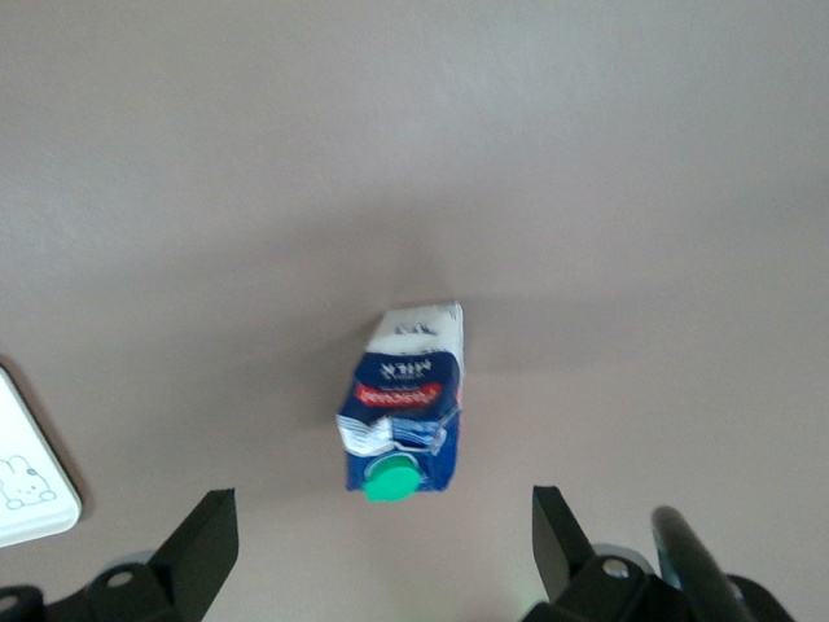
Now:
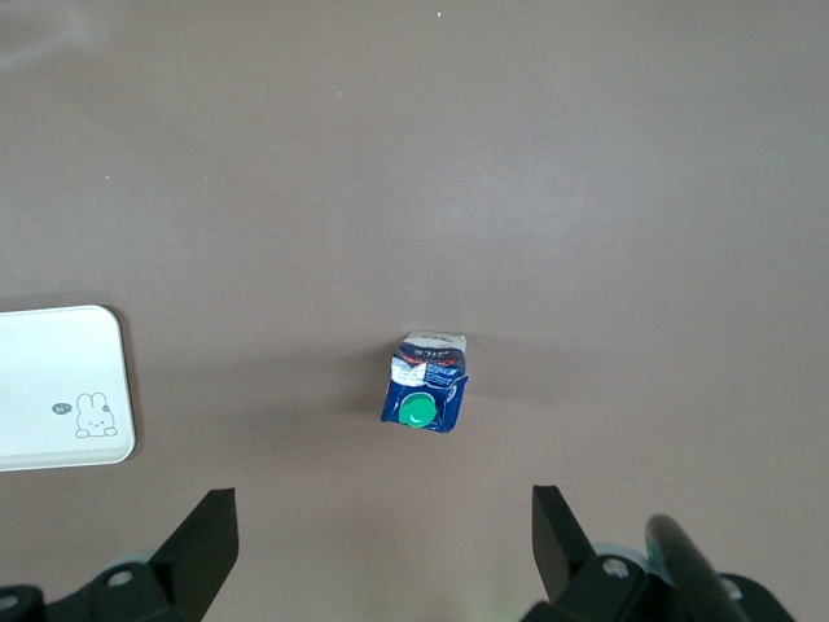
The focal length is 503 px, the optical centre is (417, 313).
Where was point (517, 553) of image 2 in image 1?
hidden
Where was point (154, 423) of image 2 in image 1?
[98, 475]
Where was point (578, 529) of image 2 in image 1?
on the gripper
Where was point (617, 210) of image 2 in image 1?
[646, 86]
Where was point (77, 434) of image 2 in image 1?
[9, 506]
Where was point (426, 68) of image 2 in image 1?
out of view
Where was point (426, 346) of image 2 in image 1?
[400, 354]
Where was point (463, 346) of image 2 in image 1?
[455, 333]
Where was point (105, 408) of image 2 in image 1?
[30, 472]
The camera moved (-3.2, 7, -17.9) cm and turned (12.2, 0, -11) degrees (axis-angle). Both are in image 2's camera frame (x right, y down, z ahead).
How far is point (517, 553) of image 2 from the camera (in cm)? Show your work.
Same point in image 1: hidden, so can't triangulate
Depth ≈ 68.4 cm
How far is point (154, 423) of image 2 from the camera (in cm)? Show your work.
Same point in image 1: (98, 475)
Lens distortion: small
With the camera's turn undone = (98, 475) rotated by (-12.2, 0, 11) degrees = (33, 530)
Parallax in x = 33 - 154 = -121 px
Pixels from centre = 33 - 417 = -384 px
Depth = (focal length * move right - pixels from centre * move ahead) / parallax = (503 * (-3.2) - (-384) * (-17.9)) / (-121) = (-1609.6 - 6873.6) / (-121) = -8483.2 / (-121) = 70.1 cm
